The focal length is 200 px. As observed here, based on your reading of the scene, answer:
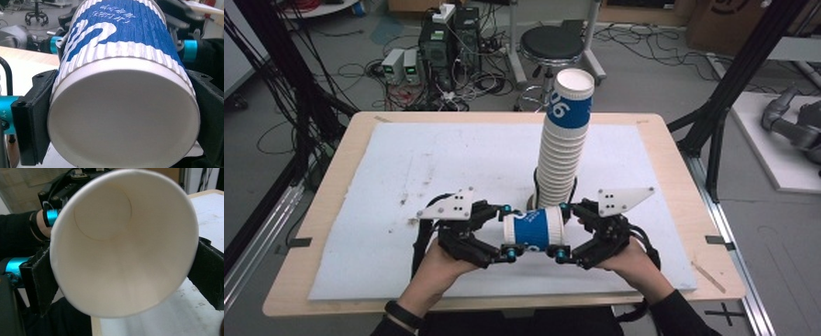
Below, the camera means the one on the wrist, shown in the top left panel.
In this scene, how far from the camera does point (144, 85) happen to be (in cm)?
6.8

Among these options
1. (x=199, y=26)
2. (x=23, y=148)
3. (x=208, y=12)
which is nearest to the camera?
(x=23, y=148)

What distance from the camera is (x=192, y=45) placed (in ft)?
0.47

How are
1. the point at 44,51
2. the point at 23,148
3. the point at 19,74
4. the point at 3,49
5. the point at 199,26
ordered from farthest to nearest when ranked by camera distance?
the point at 44,51 → the point at 3,49 → the point at 19,74 → the point at 199,26 → the point at 23,148

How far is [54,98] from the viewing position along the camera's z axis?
7.4cm

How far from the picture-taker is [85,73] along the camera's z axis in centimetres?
6.9

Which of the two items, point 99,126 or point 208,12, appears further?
point 208,12

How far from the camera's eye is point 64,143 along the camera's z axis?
0.08 m

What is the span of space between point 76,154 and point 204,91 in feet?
0.20

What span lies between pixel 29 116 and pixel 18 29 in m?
2.10

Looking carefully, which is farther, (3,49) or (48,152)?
(3,49)

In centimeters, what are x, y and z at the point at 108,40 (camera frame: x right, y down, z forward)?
(-0.1, -1.7, 8.0)

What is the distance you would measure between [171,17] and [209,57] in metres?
0.17

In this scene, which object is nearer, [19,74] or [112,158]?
[112,158]

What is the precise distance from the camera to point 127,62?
69 mm

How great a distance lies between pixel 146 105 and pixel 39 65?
1.545 ft

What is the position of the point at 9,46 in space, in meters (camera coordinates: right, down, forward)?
(-0.945, -0.348, 1.783)

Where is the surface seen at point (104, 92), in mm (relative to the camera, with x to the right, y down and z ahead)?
(-3, 3, 70)

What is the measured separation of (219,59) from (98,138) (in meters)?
0.30

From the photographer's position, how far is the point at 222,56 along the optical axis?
317 mm

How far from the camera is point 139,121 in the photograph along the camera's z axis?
0.07 m

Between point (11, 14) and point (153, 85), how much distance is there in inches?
144.34

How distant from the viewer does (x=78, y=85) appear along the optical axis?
69 millimetres
